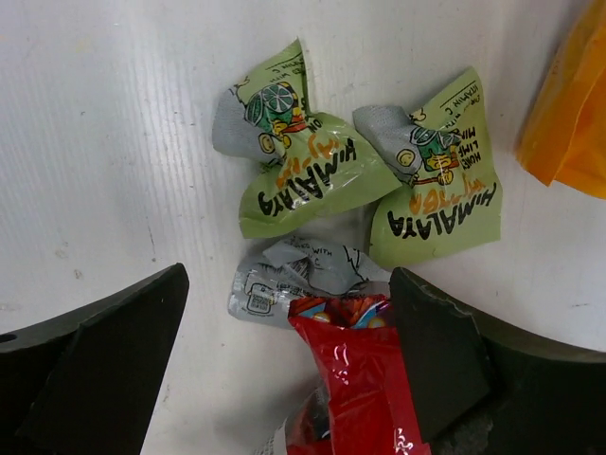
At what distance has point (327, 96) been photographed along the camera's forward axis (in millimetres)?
201

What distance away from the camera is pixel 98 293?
23.1cm

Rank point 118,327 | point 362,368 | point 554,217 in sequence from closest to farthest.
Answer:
point 118,327
point 362,368
point 554,217

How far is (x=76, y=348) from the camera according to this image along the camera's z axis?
0.077 meters

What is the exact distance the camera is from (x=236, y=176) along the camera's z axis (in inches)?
8.36

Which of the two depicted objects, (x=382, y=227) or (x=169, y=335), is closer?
(x=169, y=335)

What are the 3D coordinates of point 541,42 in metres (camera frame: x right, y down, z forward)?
(0.128, -0.103, 0.197)

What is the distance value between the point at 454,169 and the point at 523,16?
88 mm

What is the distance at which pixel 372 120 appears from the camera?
0.200m

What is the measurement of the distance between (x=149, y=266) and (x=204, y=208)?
0.052m

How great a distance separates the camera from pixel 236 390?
0.260m

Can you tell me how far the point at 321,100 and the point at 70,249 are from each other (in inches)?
6.78

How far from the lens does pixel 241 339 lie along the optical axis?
24.8 centimetres

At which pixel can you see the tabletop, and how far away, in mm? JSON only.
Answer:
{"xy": [105, 114], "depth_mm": 198}

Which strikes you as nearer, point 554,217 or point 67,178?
point 67,178

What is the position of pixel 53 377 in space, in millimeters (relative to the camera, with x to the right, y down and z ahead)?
(-48, 28, 70)

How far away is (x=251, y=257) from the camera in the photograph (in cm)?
22.8

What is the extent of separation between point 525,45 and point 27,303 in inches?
12.96
